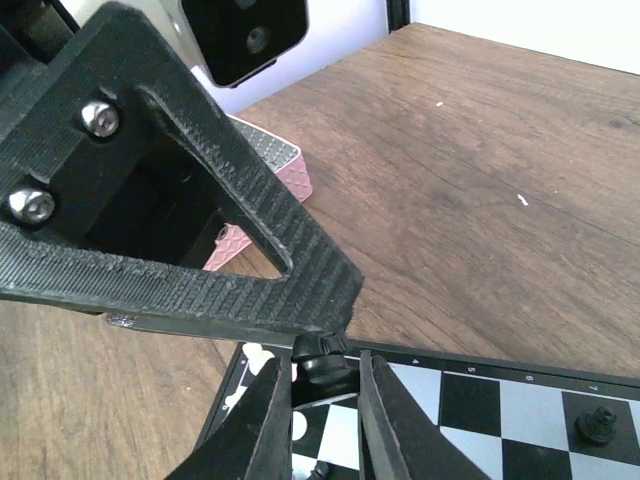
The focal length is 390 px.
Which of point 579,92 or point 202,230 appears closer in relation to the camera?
point 202,230

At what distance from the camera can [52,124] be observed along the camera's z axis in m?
0.074

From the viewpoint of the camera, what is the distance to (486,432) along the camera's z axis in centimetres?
21.1

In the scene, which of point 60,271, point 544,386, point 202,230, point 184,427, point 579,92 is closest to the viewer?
point 60,271

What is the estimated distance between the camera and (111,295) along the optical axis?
3.00 inches

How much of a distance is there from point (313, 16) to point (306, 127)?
247mm

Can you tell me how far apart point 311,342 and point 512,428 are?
17.9cm

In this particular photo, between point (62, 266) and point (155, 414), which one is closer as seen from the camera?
point (62, 266)

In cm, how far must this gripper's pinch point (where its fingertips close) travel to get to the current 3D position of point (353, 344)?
17.4

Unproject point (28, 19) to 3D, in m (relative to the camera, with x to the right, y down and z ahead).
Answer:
(-0.063, -0.048, 0.085)

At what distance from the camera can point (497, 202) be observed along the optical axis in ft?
1.125

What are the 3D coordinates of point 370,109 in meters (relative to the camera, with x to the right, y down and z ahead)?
(0.066, -0.164, 0.490)

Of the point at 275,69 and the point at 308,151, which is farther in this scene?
the point at 275,69

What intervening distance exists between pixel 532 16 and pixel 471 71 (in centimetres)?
12.0

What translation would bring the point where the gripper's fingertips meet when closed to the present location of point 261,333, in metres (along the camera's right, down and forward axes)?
(-0.016, -0.010, 0.007)

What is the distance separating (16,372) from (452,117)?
0.493 meters

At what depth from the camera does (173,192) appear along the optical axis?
0.397 ft

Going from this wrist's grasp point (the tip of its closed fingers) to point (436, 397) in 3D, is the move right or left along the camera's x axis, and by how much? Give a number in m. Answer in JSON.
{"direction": "right", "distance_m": 0.068}

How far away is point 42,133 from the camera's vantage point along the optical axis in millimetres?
74

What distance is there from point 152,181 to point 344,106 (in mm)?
438

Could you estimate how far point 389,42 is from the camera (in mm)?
615

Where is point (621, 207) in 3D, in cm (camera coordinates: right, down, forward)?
(24.5, -2.6, 31.2)

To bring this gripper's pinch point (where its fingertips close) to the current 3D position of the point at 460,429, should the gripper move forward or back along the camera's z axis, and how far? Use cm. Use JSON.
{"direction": "forward", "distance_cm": 12.0}

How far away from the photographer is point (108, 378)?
0.998 ft

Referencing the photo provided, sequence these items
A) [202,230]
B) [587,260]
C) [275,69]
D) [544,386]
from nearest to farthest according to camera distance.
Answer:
[202,230] → [544,386] → [587,260] → [275,69]

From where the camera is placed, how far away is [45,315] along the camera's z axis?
1.199 feet

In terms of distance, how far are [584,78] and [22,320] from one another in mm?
646
